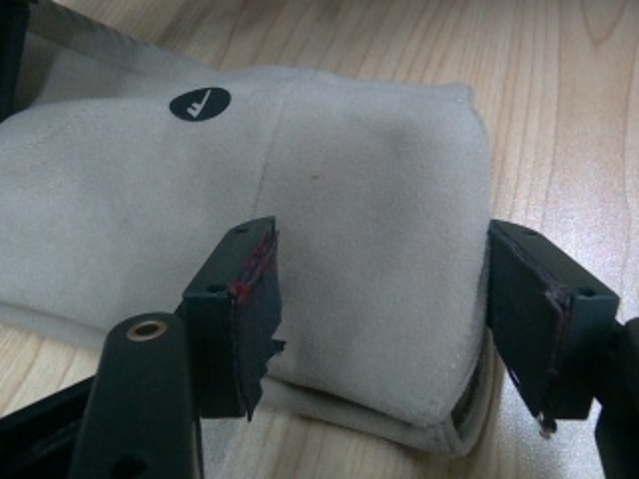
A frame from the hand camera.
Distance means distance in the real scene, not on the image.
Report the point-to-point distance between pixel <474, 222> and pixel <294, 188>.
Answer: distance from pixel <474, 222> to pixel <294, 188> is roughly 3.8 centimetres
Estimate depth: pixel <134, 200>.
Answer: The distance from the camera to pixel <134, 200> comes out to 9.8 centimetres.
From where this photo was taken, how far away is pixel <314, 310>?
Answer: Pixel <314, 310> has a depth from the camera of 9.0 centimetres.
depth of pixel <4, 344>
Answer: In this image, the depth of pixel <4, 344> is roughly 11.8 centimetres.
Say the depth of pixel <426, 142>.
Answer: Pixel <426, 142> sits 9.0 centimetres from the camera.
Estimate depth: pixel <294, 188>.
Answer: Pixel <294, 188> lies at roughly 9.3 centimetres from the camera.
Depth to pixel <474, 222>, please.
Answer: The scene depth at pixel <474, 222> is 8.8 centimetres.
